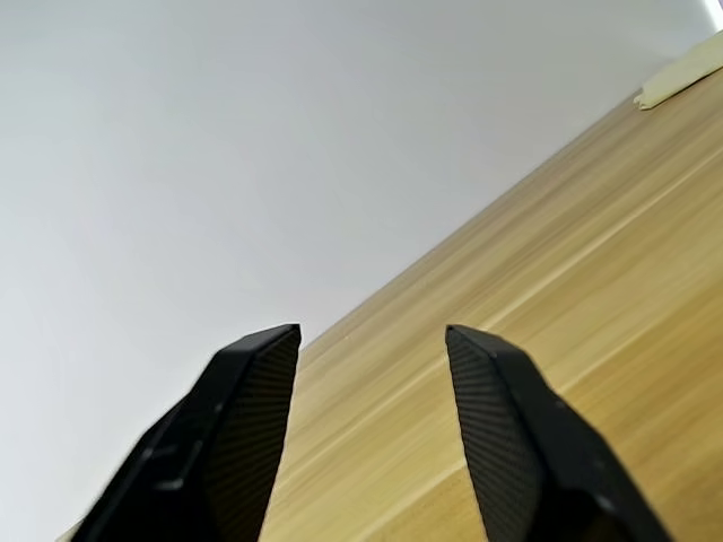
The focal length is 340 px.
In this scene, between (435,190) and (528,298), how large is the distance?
0.348 metres

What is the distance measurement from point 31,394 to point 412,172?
2.512 feet

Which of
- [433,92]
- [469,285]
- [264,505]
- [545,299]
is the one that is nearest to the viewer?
[264,505]

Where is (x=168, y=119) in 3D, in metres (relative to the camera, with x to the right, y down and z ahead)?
(-0.300, -0.264, 0.522)

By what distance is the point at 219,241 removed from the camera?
22.24 inches

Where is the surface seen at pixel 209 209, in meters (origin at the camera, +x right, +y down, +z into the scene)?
(-0.254, -0.135, 0.556)

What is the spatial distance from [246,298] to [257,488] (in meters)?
0.551

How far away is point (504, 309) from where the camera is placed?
309 millimetres

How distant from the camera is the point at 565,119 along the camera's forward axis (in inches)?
23.59

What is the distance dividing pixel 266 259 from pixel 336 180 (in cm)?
17.7

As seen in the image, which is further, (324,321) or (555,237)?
(324,321)

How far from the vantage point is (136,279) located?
0.562 meters

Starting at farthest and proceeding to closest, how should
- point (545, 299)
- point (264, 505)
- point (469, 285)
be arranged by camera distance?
point (469, 285) > point (545, 299) > point (264, 505)

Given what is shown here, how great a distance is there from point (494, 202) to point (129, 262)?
63.2cm

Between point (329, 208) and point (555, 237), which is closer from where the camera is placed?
point (555, 237)

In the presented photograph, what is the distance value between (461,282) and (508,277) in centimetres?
8.5

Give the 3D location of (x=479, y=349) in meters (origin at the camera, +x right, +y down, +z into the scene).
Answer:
(0.025, 0.013, 0.076)

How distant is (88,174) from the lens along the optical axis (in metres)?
0.525

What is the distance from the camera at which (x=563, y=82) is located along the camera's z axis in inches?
22.97

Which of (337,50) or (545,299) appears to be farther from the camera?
(337,50)

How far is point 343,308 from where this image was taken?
62.9 cm

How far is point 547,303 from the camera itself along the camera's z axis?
10.81 inches

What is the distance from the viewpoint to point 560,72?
57.9cm
